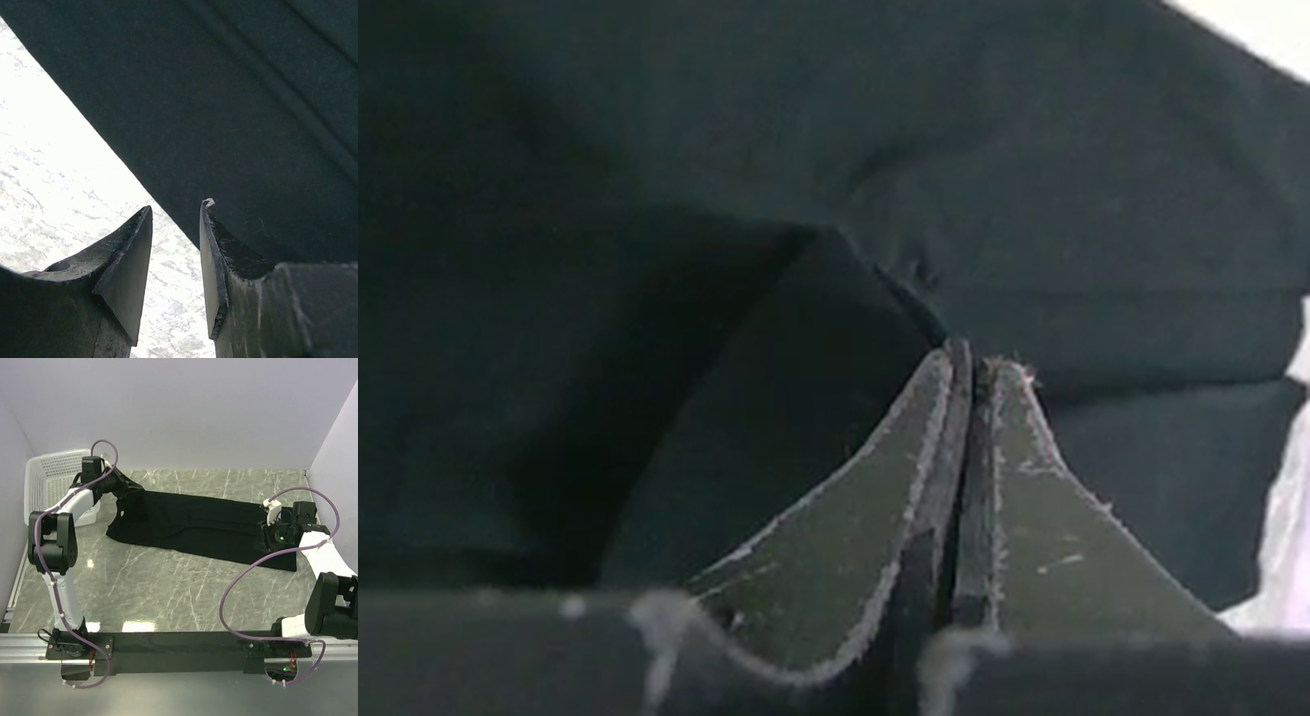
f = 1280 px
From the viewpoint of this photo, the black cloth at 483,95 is 23cm away.
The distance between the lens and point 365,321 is 23cm.
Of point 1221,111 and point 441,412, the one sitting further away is point 1221,111.
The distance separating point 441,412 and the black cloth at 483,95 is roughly 6cm.
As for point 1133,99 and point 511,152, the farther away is point 1133,99.
